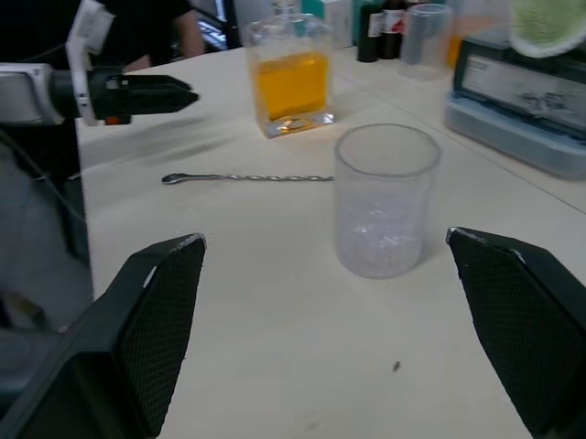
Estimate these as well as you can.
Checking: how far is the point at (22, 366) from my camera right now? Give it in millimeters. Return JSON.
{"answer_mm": 391}
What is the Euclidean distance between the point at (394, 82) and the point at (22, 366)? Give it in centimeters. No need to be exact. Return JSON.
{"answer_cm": 60}
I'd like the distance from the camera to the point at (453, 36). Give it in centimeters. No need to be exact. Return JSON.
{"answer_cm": 54}
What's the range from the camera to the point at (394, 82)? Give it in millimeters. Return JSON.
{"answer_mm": 544}
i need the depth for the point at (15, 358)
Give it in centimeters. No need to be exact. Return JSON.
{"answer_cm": 40}
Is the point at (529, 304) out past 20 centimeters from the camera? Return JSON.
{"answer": false}
